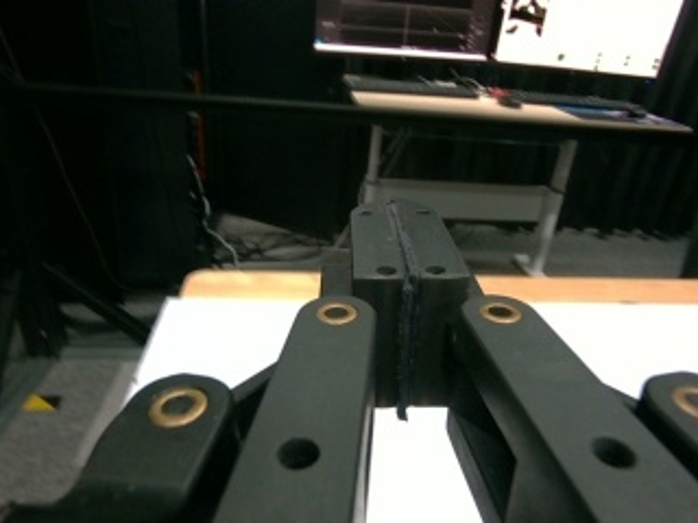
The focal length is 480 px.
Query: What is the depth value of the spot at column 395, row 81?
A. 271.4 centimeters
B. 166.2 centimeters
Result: B
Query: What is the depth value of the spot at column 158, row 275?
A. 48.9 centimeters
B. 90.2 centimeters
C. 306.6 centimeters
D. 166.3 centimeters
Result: D
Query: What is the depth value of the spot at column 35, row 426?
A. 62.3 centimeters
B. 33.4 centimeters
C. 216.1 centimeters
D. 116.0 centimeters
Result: D
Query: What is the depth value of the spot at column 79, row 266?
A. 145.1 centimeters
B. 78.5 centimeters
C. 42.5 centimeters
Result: A
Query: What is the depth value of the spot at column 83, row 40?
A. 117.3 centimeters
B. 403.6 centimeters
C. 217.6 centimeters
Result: A
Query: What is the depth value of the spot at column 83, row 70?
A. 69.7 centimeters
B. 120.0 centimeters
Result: B
